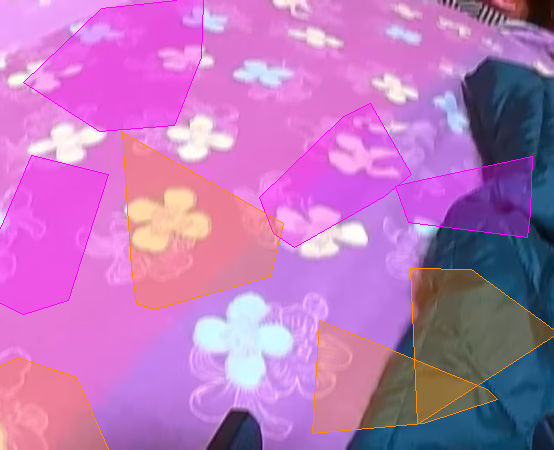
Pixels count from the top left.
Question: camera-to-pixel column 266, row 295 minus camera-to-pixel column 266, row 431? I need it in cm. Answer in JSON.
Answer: {"estimate_cm": 4.3}

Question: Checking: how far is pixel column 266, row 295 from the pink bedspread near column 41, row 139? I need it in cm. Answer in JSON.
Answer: {"estimate_cm": 16.0}

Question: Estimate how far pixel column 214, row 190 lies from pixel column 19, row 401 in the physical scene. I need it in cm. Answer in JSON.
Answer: {"estimate_cm": 13.5}

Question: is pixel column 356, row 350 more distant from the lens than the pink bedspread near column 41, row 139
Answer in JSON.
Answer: {"estimate": false}

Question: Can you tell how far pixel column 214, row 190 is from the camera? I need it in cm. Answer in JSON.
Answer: {"estimate_cm": 24.4}

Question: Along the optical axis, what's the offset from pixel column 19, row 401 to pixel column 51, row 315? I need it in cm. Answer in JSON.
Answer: {"estimate_cm": 2.7}

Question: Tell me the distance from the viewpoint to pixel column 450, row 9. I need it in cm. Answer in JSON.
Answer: {"estimate_cm": 58.6}

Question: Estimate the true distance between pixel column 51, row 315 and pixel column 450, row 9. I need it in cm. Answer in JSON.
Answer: {"estimate_cm": 60.3}

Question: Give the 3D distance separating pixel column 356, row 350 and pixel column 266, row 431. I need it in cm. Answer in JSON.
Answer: {"estimate_cm": 5.1}

